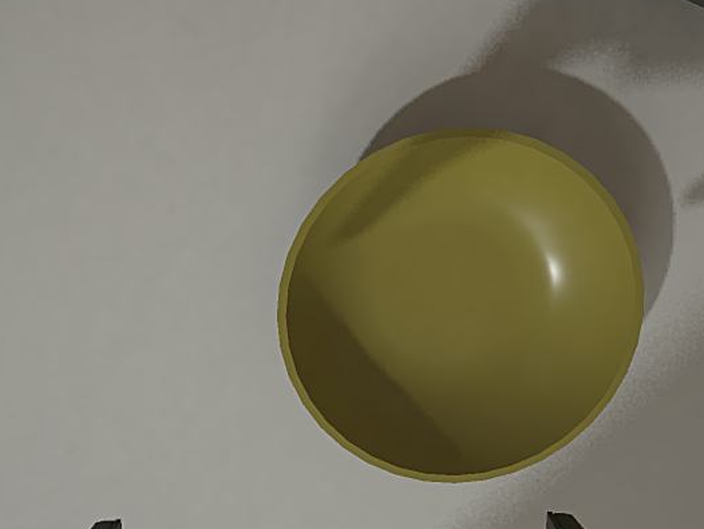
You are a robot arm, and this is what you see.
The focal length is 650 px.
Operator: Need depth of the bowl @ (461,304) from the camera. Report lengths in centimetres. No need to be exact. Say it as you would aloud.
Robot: Twenty-five centimetres.
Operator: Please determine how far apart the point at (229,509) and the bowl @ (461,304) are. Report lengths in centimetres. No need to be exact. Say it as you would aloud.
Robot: Thirteen centimetres.
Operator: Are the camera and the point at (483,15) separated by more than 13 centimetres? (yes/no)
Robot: Yes.
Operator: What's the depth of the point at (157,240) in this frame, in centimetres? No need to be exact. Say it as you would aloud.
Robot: Twenty-four centimetres.
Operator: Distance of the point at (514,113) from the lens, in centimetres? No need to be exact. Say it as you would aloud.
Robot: Twenty-four centimetres.
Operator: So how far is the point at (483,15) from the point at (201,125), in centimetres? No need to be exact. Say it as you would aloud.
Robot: Eleven centimetres.
